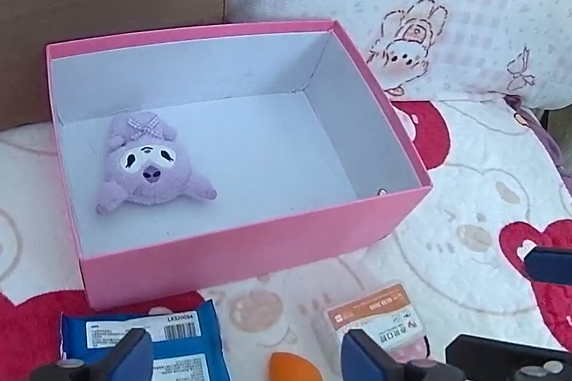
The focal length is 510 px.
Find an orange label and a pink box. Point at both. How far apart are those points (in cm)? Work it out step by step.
Orange label: pixel (386, 300), depth: about 43.2 cm
Pink box: pixel (280, 112), depth: about 54.6 cm
Offset in the image plane: about 20.6 cm
Depth offset = 54.6 - 43.2 = 11.4 cm
Straight-line distance = sqrt(offset in the image plane^2 + depth offset^2) = sqrt(20.6^2 + 11.4^2) = 23.5 cm
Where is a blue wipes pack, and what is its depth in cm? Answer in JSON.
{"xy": [189, 367], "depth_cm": 37.7}
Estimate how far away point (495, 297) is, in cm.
48.5
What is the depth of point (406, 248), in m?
0.50
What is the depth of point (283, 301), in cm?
44.5
